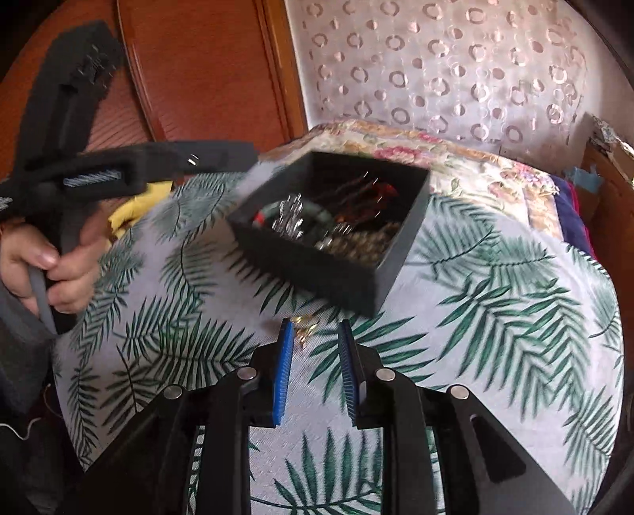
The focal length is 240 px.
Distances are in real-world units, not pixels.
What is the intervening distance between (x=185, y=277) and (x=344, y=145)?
103.3cm

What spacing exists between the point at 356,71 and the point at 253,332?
2130mm

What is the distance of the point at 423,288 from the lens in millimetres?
174

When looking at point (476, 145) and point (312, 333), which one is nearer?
point (312, 333)

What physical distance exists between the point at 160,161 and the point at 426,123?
2.04 m

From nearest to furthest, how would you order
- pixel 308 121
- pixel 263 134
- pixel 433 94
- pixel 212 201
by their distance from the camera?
pixel 212 201 → pixel 263 134 → pixel 433 94 → pixel 308 121

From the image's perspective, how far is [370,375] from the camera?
0.261 ft

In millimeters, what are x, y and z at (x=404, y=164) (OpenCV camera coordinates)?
(78, -90, 193)

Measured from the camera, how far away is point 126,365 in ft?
0.53

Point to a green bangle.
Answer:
(321, 214)

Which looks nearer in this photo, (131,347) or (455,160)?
(131,347)

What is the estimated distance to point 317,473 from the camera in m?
0.10

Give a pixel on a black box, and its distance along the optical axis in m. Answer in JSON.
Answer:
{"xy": [400, 241], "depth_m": 0.148}

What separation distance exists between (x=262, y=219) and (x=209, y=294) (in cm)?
8.3

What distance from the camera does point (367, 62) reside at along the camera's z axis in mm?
1388

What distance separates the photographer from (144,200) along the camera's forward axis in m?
0.52

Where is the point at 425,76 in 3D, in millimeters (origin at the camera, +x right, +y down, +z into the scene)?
(810, -1406, 1248)

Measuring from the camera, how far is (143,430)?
0.148ft

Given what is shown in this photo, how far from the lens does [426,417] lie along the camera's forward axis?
0.211 feet

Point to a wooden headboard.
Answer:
(206, 67)
